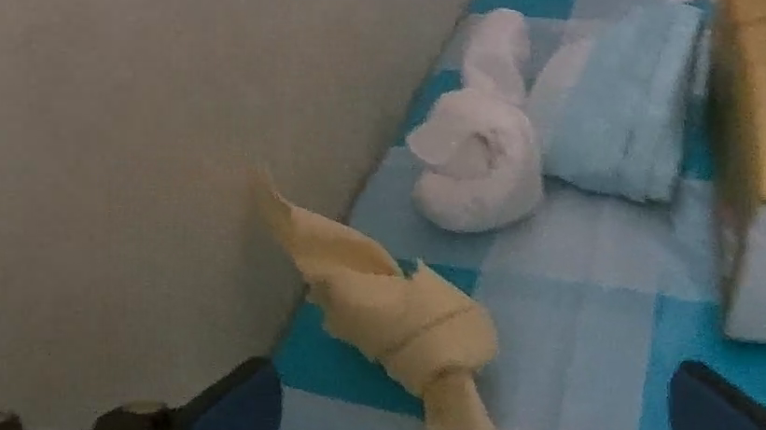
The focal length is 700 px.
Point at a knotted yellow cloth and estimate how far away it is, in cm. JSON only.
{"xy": [420, 328], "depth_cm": 17.7}
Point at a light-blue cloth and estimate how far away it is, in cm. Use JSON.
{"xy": [617, 131], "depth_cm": 23.4}
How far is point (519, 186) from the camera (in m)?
0.223
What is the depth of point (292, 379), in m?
0.199
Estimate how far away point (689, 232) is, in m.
0.230
